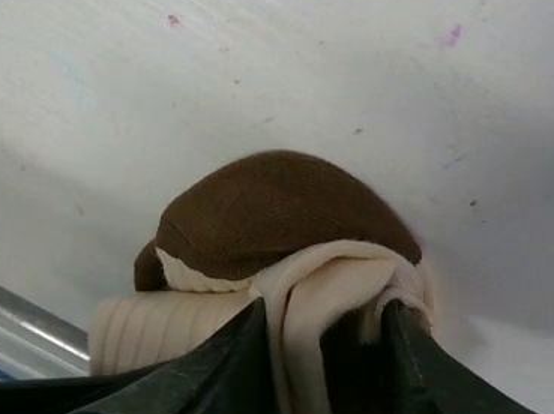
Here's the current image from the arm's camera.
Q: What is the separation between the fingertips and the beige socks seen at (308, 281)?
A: approx. 1.8 centimeters
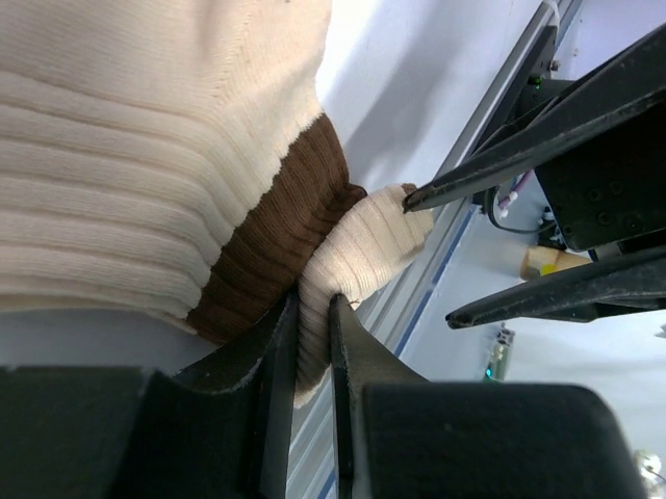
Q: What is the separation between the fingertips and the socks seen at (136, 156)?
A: approx. 8.3 centimeters
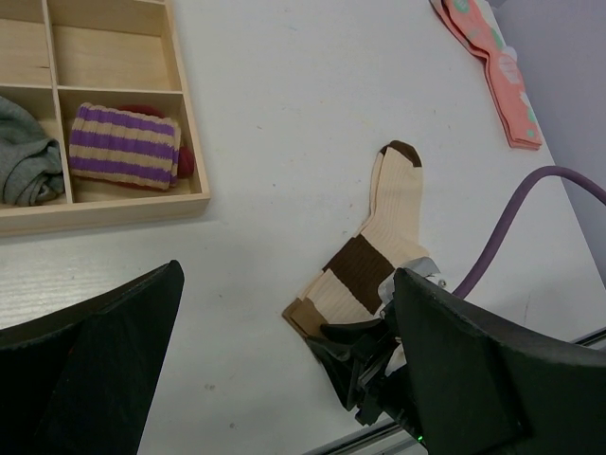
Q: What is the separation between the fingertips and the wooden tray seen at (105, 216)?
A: approx. 24.0 centimeters
